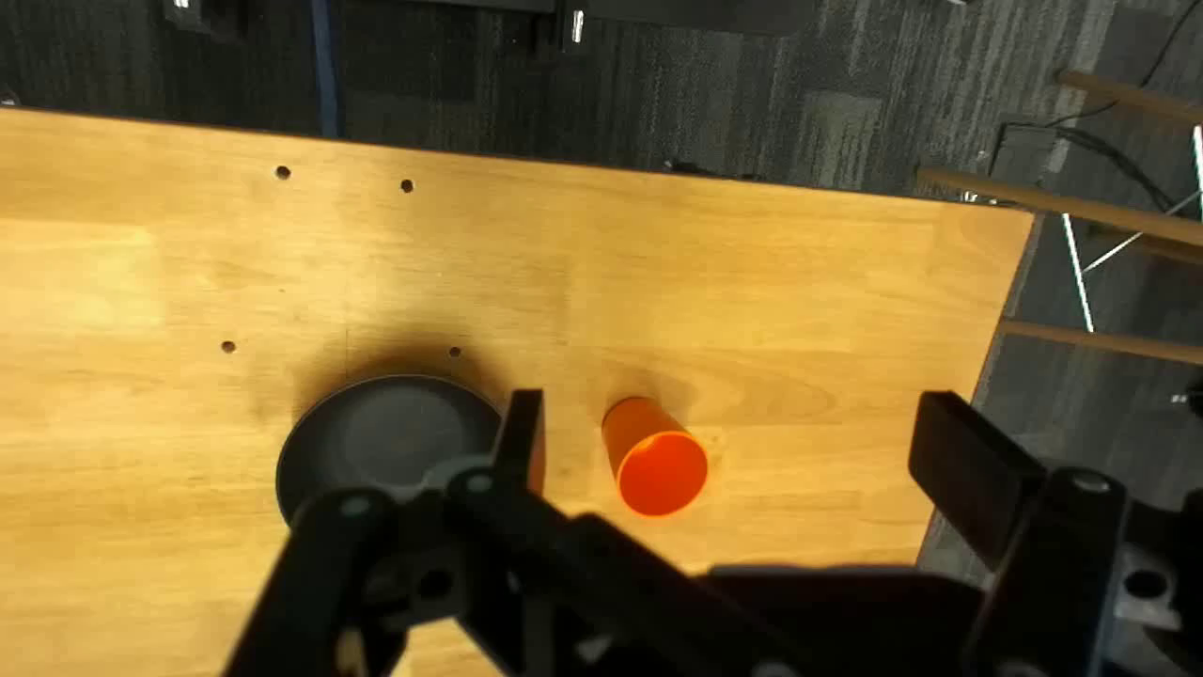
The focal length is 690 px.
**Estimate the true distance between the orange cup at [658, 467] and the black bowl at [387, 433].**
Around 9.0 in

